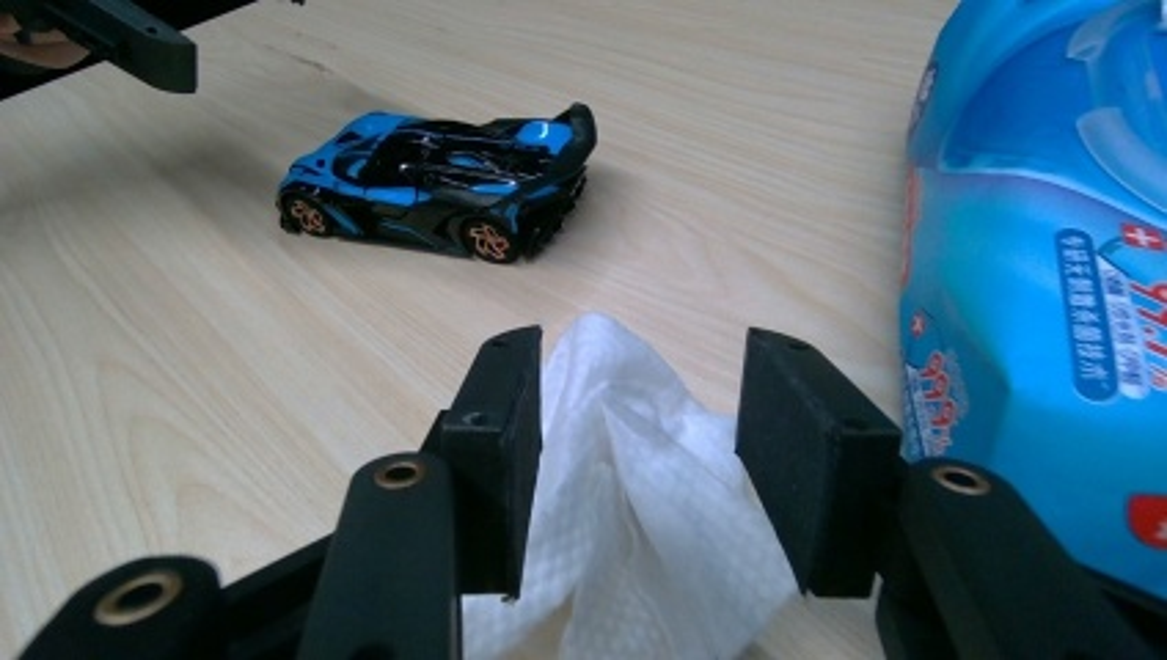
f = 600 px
> What is the longest dimension of the car at 444,185 (metres)?
It measures roughly 0.131m.
> For this photo, is the white tissue or the car at 444,185 closer to the camera?
the white tissue
